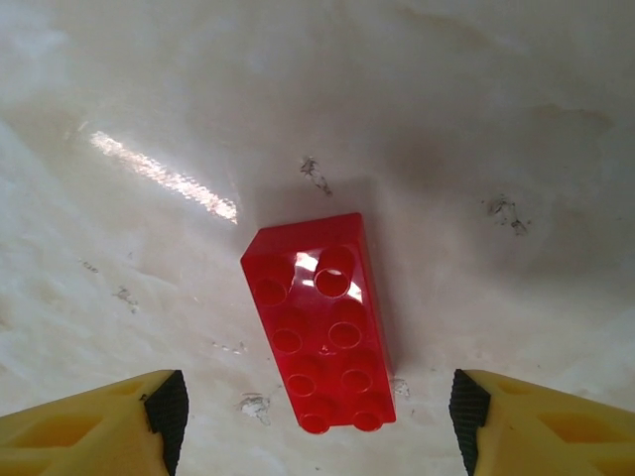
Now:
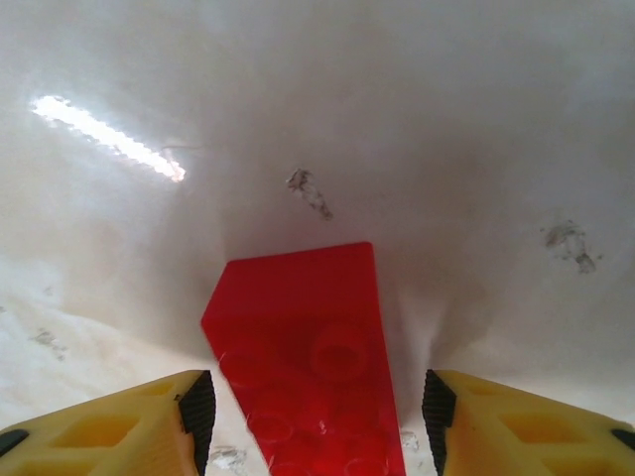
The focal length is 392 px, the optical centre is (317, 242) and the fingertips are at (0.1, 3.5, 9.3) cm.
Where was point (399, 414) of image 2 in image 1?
[391, 361]
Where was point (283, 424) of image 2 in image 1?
[296, 338]
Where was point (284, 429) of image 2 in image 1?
[297, 342]
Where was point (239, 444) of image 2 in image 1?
[264, 391]
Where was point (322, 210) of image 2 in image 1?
[325, 189]
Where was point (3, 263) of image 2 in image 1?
[101, 233]
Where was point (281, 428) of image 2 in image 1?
[295, 341]
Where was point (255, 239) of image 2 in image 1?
[278, 211]
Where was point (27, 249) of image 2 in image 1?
[118, 222]
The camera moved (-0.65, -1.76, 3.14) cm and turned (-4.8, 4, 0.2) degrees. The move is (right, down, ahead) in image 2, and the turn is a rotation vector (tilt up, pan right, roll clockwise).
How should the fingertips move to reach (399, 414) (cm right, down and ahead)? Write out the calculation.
Match in image 1: (391, 361)
Lens distortion: small
Corrected for the turn = (391, 361) rotated by (4.8, -4, -0.2) degrees = (362, 325)
Disparity in y = 325 − 414 = -89 px
Pixels from centre = 325 − 242 = 83 px
Depth = (focal length × move down − pixels from centre × move ahead) / disparity = (392 × (-1.76) − 83 × 3.14) / (-89) = (-689.92 − 260.62) / (-89) = -950.54 / (-89) = 10.7 cm
Right of the camera = (x − centre x) × depth / focal length = (399 − 317) × 10.7 / 392 = 2.2 cm
Down from the camera = (y − centre y) × depth / focal length = (414 − 242) × 10.7 / 392 = 4.7 cm
Offset = (right, down, depth) − fingertips = (2.2, 4.7, 10.7) − (0.1, 3.5, 9.3) = (2.1, 1.2, 1.4) cm
Between the fingers? maybe
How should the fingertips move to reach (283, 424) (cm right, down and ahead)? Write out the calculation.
Match in image 1: (296, 338)
Lens distortion: small
Corrected for the turn = (296, 338) rotated by (4.8, -4, -0.2) degrees = (269, 304)
Disparity in y = 304 − 424 = -120 px
Pixels from centre = 304 − 242 = 62 px
Depth = (focal length × move down − pixels from centre × move ahead) / disparity = (392 × (-1.76) − 62 × 3.14) / (-120) = (-689.92 − 194.68) / (-120) = -884.6 / (-120) = 7.4 cm
Right of the camera = (x − centre x) × depth / focal length = (283 − 317) × 7.4 / 392 = -0.6 cm
Down from the camera = (y − centre y) × depth / focal length = (424 − 242) × 7.4 / 392 = 3.4 cm
Offset = (right, down, depth) − fingertips = (-0.6, 3.4, 7.4) − (0.1, 3.5, 9.3) = (-0.7, -0.1, -1.9) cm
Between the fingers? yes
